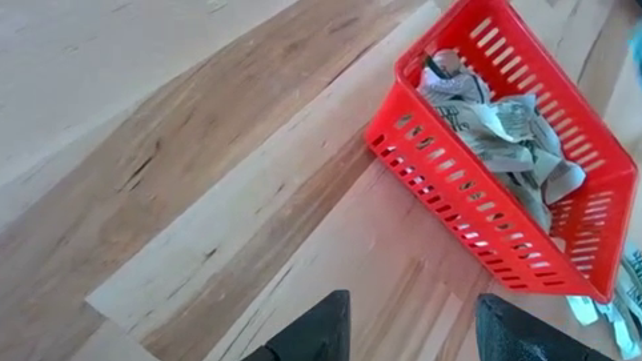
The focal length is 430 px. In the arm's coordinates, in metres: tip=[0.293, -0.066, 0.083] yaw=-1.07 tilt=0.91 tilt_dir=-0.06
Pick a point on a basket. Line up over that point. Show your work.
Basket: at (481, 29)
Spot straight below the gripper: (286, 354)
Gap right in the picture ≈ 0.081 m
Gap up in the picture ≈ 0.180 m
Picture right, in the arm's axes = (cos(yaw), sin(yaw)) = (cos(-1.07), sin(-1.07)) = (0.480, -0.877)
Picture up, in the arm's axes = (-sin(yaw), cos(yaw)) = (0.877, 0.480)
Move = gap right × picture right + gap up × picture up = 0.081 × (0.480, -0.877) + 0.180 × (0.877, 0.480) = (0.197, 0.015) m
New position = tip + move = (0.293, -0.066) + (0.197, 0.015) = (0.490, -0.051) m
Distance to move = √(0.197² + 0.015²) = 0.198 m
Lined up before moving (within 0.02 m)? 0.198 ≥ 0.02, so no
